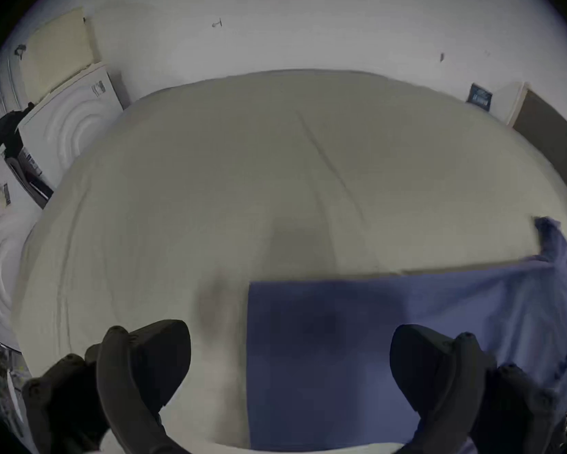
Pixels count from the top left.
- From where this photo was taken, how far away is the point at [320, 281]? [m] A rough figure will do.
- Looks like 0.13 meters.
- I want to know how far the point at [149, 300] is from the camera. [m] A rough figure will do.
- Roughly 0.13 meters.
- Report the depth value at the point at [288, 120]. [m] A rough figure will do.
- Depth: 0.28 meters.
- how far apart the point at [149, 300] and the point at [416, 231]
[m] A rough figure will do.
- The distance is about 0.24 meters.
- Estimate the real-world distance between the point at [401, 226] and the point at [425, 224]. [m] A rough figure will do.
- Best guess: 0.03 meters.
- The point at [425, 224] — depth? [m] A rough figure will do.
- The point at [425, 224] sits about 0.15 meters away.
